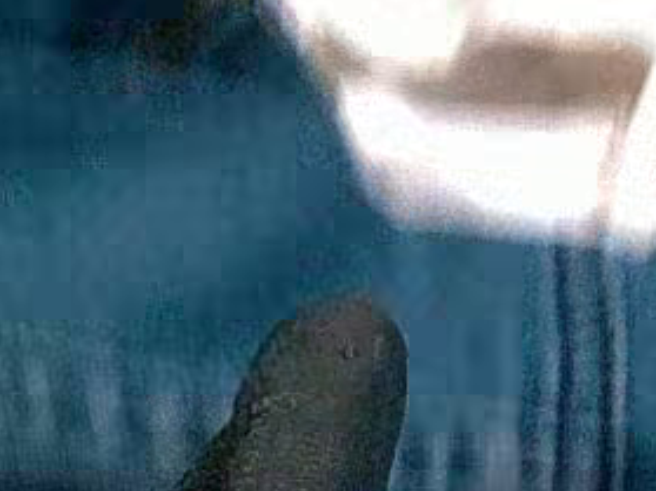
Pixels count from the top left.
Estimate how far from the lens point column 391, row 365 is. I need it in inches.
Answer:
Point column 391, row 365 sits about 3.5 in away.
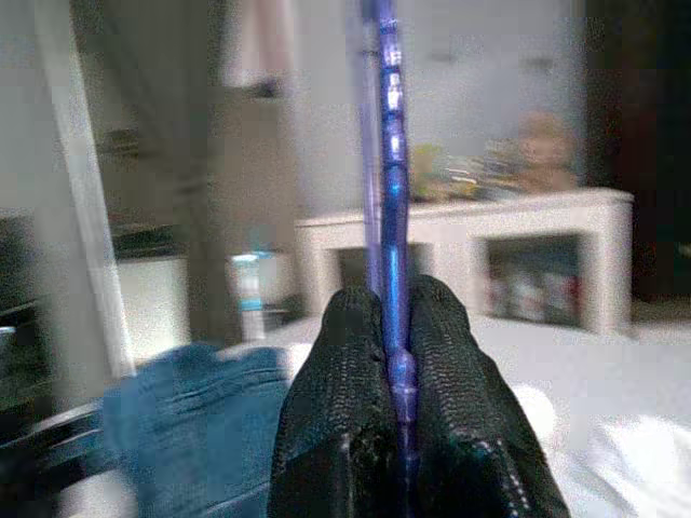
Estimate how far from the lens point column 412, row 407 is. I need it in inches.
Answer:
Point column 412, row 407 sits about 2.7 in away.
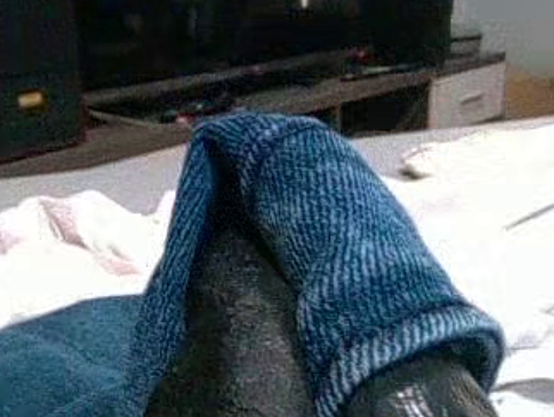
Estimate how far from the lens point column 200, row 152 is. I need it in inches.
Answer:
Point column 200, row 152 sits about 3.6 in away.
